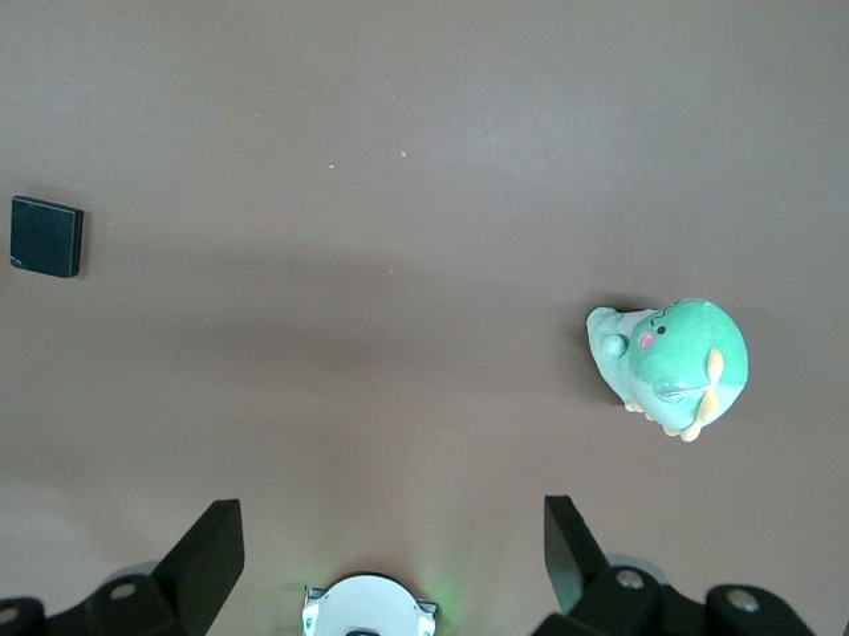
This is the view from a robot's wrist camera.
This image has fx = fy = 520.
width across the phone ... 7.8 cm.
